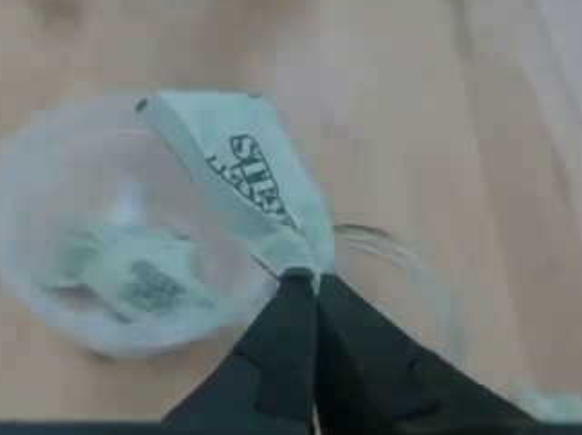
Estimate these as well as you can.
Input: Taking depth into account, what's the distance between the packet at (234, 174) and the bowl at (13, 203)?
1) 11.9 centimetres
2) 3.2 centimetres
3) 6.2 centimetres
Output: 1
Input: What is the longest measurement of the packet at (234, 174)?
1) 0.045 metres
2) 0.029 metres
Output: 1
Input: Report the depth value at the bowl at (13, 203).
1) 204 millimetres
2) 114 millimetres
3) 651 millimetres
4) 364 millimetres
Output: 1
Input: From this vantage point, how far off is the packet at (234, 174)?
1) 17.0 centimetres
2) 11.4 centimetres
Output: 2
